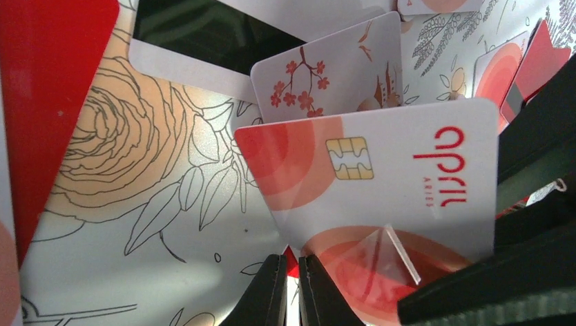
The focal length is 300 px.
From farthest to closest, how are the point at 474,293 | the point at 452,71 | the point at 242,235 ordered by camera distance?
the point at 452,71, the point at 242,235, the point at 474,293

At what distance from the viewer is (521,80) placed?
16.7cm

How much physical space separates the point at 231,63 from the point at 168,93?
0.61 inches

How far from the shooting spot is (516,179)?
69 millimetres

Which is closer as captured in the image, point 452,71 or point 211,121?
point 211,121

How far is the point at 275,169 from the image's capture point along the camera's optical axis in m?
0.075

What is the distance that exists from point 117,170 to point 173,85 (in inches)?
0.81

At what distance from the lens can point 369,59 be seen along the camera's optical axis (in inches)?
3.59

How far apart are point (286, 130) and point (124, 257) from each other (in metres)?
0.046

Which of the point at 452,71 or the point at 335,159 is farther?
the point at 452,71

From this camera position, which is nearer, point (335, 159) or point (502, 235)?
point (335, 159)

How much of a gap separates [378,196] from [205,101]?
1.73 inches

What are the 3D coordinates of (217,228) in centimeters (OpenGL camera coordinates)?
(-1.9, -1.7, -7.8)

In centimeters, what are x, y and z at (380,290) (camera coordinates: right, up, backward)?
(2.7, -3.7, -8.5)

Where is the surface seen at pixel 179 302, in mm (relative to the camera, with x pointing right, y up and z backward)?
(-29, -37, -79)

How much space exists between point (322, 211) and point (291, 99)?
3.0cm

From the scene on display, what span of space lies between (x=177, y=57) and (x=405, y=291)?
0.081 metres

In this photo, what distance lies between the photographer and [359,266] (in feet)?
0.277

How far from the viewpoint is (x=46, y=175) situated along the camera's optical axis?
53mm

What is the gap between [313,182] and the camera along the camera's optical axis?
2.84 inches

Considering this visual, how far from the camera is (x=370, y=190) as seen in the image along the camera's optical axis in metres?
0.066

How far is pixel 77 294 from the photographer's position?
63mm

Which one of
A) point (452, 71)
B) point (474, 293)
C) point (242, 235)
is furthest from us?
point (452, 71)
